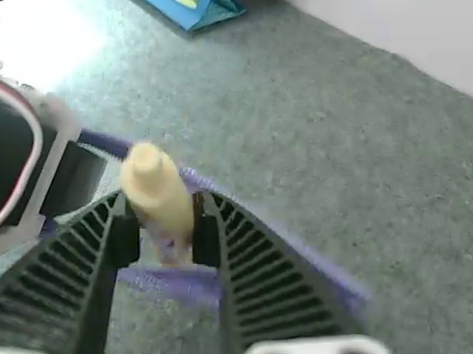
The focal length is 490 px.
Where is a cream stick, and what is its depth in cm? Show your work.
Position in the image: (156, 188)
Opposite edges: (137, 217), (187, 190)
Size in pixels = √((187 − 137)² + (217 − 190)²) = 57 px
Real size ≈ 1.4 cm
Distance = focal length × real size / size in pixels = 490 × 1.4 / 57 = 12.0 cm
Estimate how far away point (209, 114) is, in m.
0.45
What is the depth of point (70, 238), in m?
0.11
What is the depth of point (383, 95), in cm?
47.3
